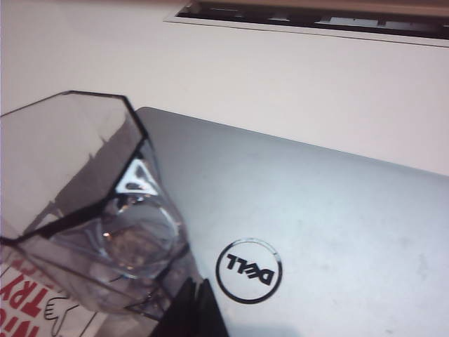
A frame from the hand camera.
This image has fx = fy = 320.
- range to the oval logo at (x=249, y=269) from gripper tips (inches): 4.0
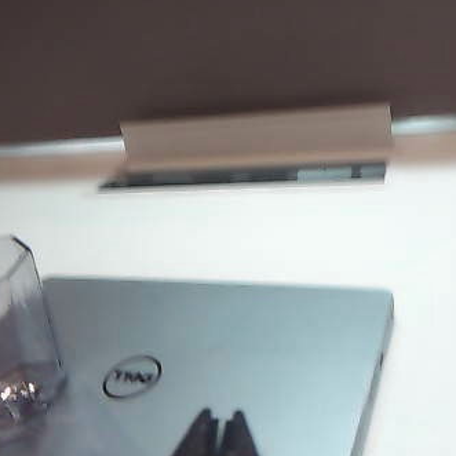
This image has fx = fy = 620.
- range to the laptop at (x=247, y=374) from gripper tips (inches): 12.9
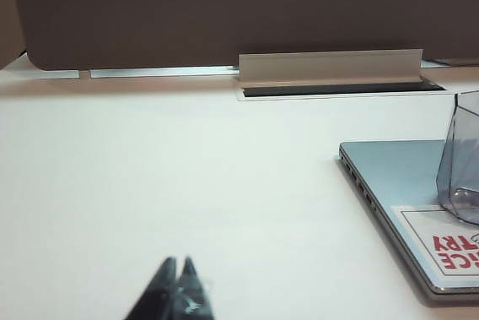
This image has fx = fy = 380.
- range to the laptop at (x=399, y=177) from gripper tips (inches): 14.9
